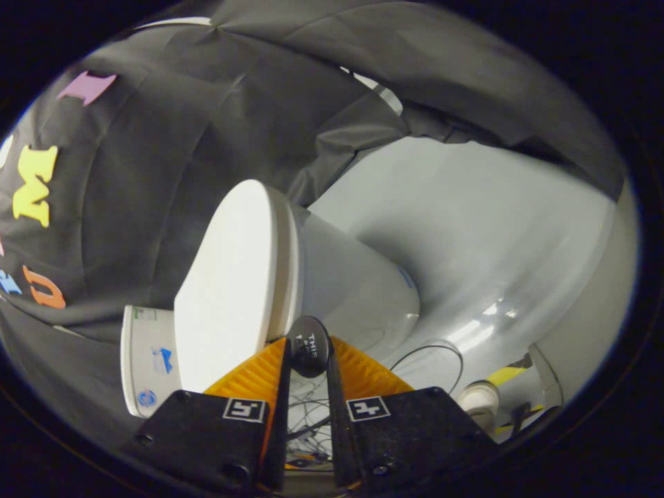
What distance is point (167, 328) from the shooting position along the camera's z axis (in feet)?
1.39

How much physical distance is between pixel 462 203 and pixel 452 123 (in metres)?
0.25

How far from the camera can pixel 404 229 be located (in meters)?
0.56

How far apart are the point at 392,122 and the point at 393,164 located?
0.20 metres

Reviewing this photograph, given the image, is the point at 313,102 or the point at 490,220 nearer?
the point at 490,220

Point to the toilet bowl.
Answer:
[356,283]

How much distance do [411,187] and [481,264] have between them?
0.32 meters

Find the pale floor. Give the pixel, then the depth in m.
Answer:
(484, 228), 0.409 m

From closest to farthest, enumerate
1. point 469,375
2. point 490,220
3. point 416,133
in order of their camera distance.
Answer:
point 469,375
point 490,220
point 416,133

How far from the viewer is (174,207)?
2.445 feet

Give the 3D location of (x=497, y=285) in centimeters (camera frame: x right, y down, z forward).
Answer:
(33.9, 8.1, 35.1)

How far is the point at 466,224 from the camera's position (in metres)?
0.44

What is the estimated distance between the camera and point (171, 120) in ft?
1.65

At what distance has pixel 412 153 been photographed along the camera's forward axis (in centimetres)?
61.5

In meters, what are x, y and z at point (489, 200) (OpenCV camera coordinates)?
(0.373, -0.130, 0.412)

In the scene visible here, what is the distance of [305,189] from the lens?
0.99 metres

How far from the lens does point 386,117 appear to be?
0.64 meters

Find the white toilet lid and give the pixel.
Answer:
(232, 283)

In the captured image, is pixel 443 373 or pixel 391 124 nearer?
pixel 443 373

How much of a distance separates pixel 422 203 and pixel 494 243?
231 millimetres
